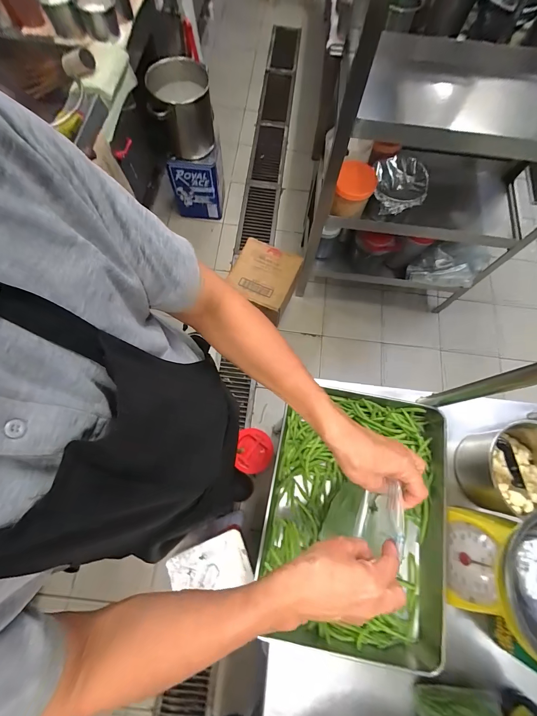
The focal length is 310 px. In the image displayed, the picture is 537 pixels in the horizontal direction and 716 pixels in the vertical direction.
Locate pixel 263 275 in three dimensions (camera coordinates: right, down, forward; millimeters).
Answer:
(-20, -343, 1281)

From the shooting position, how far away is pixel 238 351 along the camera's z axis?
1.322 feet

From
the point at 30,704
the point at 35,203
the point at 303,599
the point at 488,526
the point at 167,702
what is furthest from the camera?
the point at 167,702

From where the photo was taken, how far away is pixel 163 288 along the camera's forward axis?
0.32m

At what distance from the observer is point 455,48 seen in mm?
902

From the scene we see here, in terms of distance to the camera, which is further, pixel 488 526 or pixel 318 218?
pixel 318 218

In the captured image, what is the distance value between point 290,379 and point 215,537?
82.9 cm

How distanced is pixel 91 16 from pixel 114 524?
1.34 meters

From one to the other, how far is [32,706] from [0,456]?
22.9 centimetres

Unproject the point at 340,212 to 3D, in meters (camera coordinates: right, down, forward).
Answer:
(0.249, -0.505, 1.062)

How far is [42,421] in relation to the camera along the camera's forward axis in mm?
205

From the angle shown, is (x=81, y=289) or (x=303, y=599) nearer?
(x=81, y=289)

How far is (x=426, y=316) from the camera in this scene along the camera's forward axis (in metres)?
1.61

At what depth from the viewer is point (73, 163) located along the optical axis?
233 mm

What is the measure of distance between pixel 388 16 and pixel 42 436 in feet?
4.41

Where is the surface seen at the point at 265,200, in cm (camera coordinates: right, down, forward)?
(-1.7, -91.8, 179.3)

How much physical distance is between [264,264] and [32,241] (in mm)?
1124

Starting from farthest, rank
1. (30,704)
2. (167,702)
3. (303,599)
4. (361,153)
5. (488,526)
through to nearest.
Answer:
(167,702) > (361,153) > (488,526) > (303,599) > (30,704)

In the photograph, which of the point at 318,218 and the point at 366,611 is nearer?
the point at 366,611

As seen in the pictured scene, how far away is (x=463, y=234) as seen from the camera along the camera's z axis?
3.531ft

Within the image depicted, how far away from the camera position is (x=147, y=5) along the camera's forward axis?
1.08 m

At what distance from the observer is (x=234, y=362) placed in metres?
0.42

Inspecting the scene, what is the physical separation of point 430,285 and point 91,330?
4.746 ft
